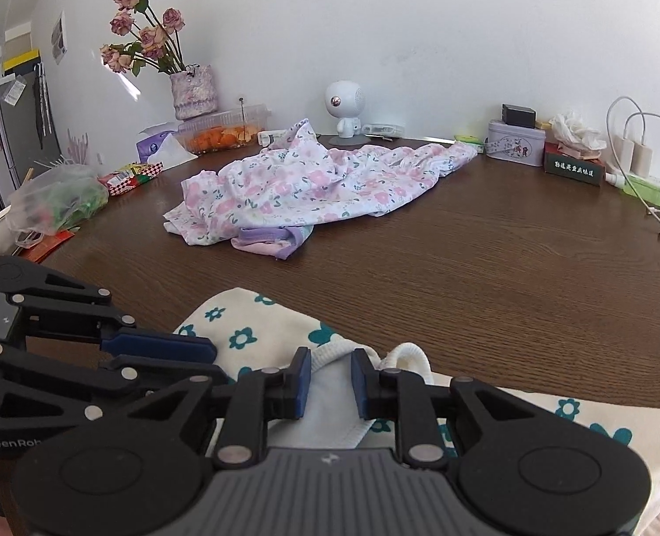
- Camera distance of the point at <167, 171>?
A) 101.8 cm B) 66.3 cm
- B)
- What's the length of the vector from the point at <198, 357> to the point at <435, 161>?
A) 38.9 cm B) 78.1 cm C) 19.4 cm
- A)
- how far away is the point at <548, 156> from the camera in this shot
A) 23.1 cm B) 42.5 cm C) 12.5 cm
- B)
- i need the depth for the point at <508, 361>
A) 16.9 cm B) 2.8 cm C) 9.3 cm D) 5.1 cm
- A)
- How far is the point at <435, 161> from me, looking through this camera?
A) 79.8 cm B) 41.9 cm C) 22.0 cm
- B)
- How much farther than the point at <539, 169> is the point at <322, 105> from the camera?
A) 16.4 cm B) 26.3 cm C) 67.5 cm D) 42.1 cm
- B)
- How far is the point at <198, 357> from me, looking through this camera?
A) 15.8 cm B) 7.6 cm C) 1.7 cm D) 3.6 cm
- A)
